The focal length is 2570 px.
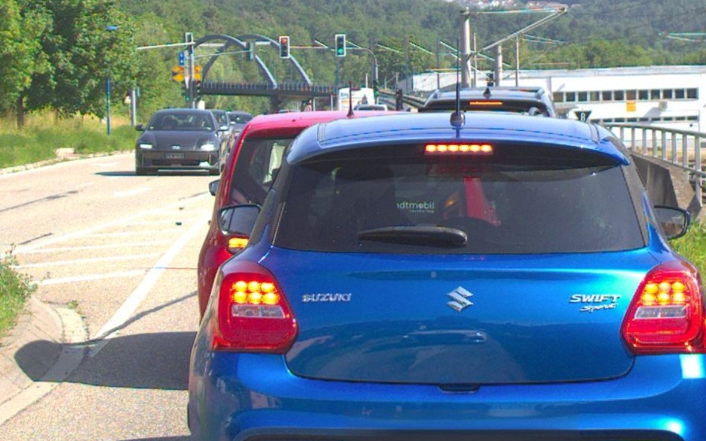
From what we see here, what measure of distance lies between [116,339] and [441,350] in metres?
8.84

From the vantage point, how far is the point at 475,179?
26.2 ft

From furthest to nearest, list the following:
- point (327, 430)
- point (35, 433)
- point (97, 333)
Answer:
point (97, 333)
point (35, 433)
point (327, 430)

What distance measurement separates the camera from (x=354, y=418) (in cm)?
787

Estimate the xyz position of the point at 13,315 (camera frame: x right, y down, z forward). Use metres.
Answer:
(-2.11, 0.58, 15.96)

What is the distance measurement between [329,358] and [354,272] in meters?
0.27

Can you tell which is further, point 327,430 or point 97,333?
point 97,333

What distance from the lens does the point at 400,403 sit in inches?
309

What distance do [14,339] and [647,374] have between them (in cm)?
725

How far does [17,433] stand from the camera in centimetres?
1208

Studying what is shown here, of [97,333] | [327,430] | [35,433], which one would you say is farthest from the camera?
[97,333]

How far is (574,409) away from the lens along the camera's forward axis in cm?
783

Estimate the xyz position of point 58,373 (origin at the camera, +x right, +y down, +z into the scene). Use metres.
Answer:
(-1.65, 0.85, 14.41)

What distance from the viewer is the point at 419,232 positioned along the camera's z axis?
8986 mm

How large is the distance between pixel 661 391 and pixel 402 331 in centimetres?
81

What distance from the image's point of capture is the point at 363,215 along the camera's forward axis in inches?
358

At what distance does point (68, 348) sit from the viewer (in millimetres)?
15595

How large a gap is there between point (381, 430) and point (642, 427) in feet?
2.60

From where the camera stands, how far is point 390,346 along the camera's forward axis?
7.92 metres

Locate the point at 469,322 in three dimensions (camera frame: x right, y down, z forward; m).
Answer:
(0.34, 0.30, 7.60)

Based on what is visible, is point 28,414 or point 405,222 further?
point 28,414

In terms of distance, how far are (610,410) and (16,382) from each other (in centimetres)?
606

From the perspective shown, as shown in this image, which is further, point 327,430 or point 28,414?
point 28,414
